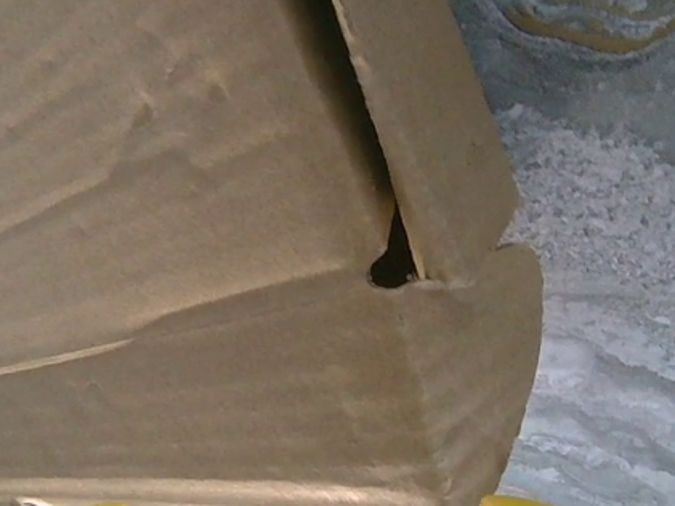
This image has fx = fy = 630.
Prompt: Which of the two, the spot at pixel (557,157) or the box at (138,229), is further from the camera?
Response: the spot at pixel (557,157)

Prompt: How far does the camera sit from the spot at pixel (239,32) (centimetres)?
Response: approximately 9.6 centimetres

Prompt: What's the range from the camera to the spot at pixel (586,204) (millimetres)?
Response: approximately 145 millimetres

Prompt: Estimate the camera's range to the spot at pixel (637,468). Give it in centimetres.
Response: approximately 16.4 centimetres

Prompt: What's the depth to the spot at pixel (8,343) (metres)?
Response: approximately 0.158 metres

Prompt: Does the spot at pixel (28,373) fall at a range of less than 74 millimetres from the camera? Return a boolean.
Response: false

